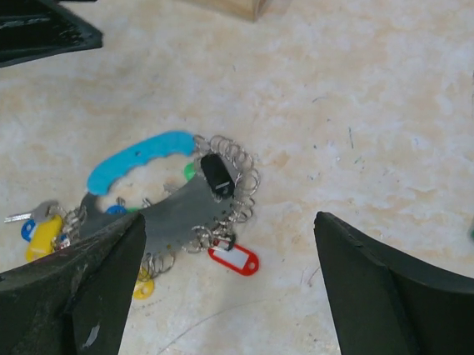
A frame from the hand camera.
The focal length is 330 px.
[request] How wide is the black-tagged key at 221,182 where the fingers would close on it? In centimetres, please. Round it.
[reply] 2 cm
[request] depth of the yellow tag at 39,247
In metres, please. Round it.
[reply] 0.29 m
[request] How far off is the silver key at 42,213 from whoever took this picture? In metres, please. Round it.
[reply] 0.32 m
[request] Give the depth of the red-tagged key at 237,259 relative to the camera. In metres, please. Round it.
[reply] 0.30 m
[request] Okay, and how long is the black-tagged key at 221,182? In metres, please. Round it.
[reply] 0.05 m
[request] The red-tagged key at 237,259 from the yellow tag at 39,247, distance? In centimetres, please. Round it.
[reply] 18 cm
